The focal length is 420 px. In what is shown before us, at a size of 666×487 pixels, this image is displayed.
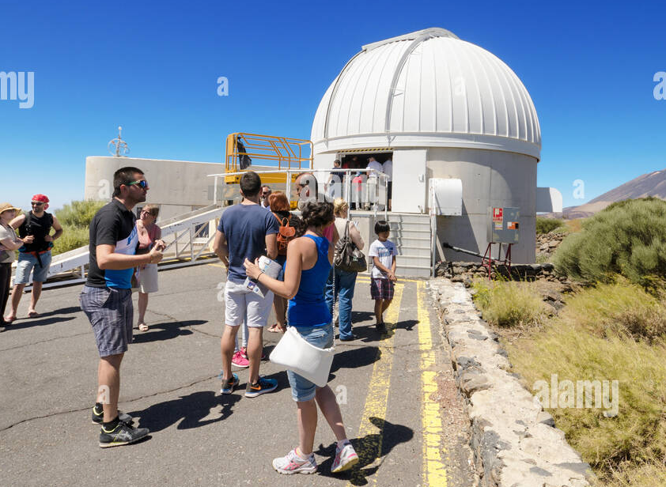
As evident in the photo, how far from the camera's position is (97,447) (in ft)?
9.66

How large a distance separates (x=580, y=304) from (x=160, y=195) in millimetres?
17769

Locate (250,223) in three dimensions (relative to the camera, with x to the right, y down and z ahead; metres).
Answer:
(-0.68, -0.18, 3.52)

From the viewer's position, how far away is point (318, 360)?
2422 mm

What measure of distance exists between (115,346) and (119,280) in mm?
453

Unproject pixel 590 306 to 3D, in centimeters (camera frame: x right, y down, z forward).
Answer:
(381, 92, 613)

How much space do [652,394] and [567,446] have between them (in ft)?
3.71

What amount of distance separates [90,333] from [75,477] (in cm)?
324

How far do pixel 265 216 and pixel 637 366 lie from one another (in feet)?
10.7

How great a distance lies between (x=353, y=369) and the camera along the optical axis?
4.34 metres

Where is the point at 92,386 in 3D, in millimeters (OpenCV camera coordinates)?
(-2170, 1294, 3911)

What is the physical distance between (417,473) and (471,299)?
3.98m

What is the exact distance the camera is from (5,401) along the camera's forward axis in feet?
11.9

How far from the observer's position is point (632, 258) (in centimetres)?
736

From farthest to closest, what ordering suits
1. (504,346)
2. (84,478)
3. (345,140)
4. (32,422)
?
(345,140), (504,346), (32,422), (84,478)

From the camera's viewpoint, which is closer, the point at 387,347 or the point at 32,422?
the point at 32,422

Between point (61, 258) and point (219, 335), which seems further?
point (61, 258)

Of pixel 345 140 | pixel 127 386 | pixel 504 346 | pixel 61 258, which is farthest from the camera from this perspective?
pixel 345 140

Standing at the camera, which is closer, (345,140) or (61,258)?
(61,258)

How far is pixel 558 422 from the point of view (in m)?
3.08

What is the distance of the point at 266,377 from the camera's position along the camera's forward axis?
406 centimetres

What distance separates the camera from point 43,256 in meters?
5.82

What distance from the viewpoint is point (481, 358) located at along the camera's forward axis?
3.86 m
